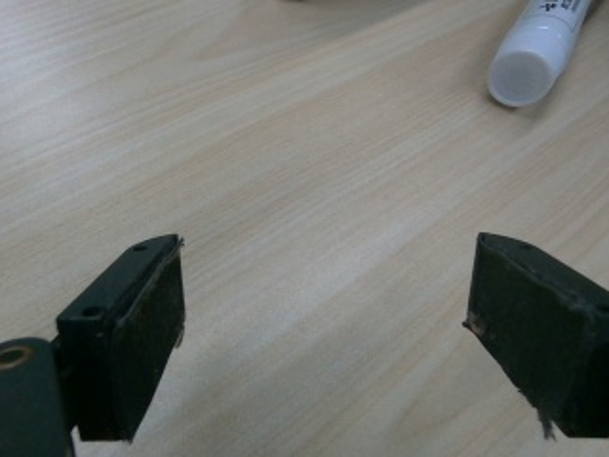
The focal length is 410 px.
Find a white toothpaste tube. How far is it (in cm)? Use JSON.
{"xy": [531, 59], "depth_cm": 17.2}
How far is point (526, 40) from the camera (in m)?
0.175
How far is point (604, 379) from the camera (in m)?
0.065
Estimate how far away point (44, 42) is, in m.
0.199
